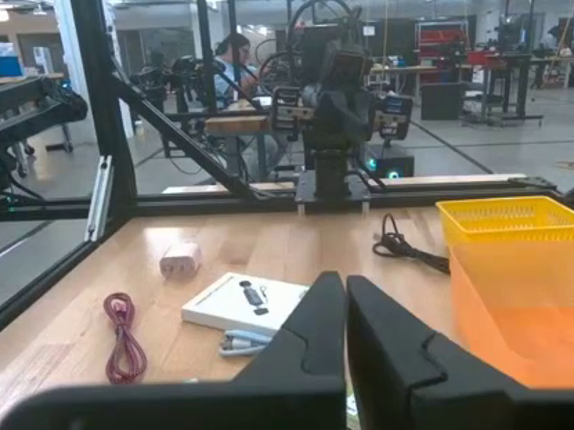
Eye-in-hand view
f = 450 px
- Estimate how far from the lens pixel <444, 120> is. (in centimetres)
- 477.2 cm.
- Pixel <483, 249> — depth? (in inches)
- 16.7 in.
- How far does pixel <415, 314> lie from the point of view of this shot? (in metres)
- 0.440 m.
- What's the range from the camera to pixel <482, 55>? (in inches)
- 166.5 in.
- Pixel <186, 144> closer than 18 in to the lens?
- No.
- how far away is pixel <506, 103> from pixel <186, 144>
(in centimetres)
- 450.0 cm.
